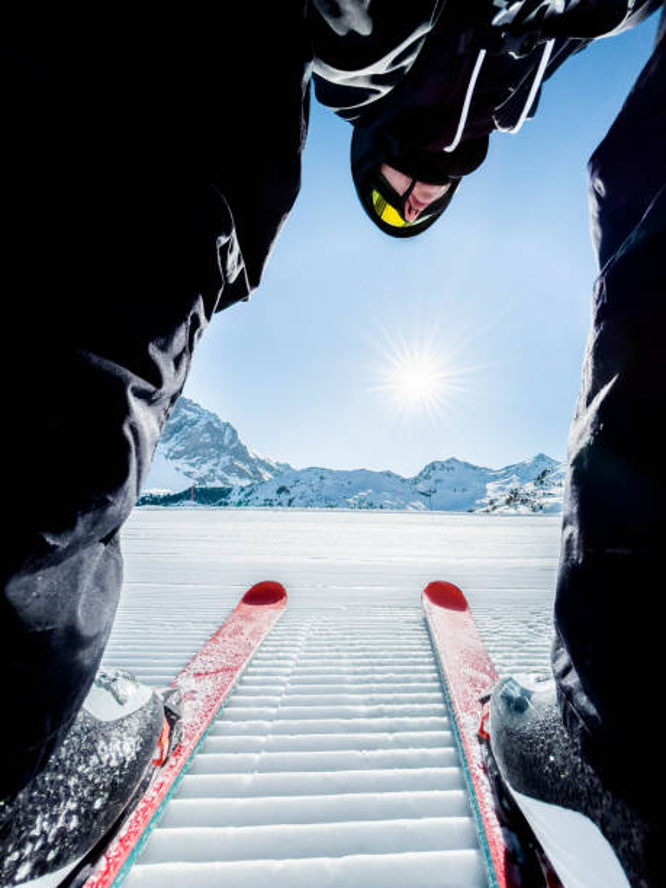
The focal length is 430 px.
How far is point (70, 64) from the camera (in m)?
0.300
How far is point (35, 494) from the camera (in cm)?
27.5
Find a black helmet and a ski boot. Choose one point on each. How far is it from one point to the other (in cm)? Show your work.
Black helmet: at (412, 167), depth ~ 69.9 cm
Ski boot: at (560, 792), depth ~ 36.8 cm
Offset in the image plane ~ 74.6 cm
Depth offset = 69.9 - 36.8 = 33.1 cm
Total distance = sqrt(offset in the image plane**2 + depth offset**2) = sqrt(74.6**2 + 33.1**2) = 81.6 cm
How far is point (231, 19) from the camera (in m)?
0.344
